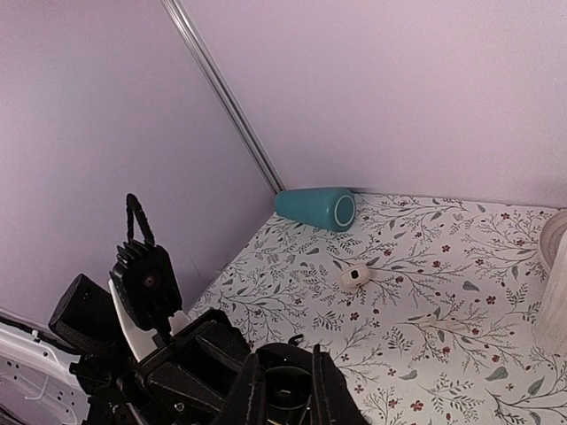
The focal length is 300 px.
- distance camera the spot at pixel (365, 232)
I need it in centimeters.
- The spot at pixel (365, 232) sits about 64.3 centimeters away.
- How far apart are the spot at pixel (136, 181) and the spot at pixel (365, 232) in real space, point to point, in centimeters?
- It's about 53.8 centimeters.
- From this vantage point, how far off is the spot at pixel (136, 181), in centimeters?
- It's about 65.5 centimeters away.
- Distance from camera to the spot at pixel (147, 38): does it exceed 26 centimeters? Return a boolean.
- true
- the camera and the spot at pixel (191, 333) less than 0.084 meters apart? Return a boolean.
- false
